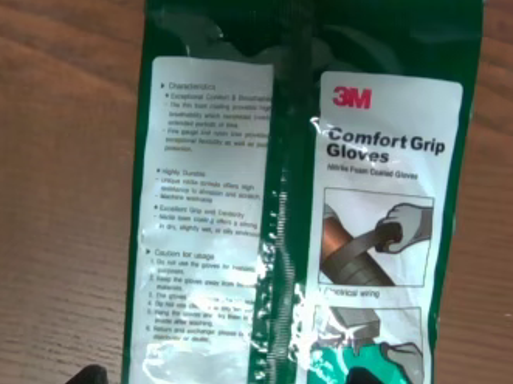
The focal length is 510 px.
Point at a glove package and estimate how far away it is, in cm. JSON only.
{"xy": [312, 61], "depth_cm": 20.1}
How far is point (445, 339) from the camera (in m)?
0.223
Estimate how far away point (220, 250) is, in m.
0.205
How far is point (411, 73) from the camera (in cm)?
20.3
